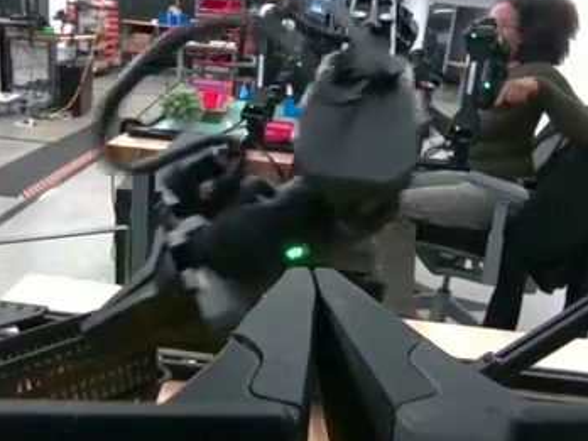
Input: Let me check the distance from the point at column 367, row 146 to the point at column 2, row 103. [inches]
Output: 215.2 in
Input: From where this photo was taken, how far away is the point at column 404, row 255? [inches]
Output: 76.0 in
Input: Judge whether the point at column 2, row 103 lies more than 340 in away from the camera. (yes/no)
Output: no
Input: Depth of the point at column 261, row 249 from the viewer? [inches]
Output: 13.6 in
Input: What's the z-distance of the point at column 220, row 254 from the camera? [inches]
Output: 13.8 in
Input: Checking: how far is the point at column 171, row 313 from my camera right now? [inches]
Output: 14.7 in
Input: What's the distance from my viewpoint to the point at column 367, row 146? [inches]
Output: 11.8 in
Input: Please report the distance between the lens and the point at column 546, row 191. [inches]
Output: 66.4 in
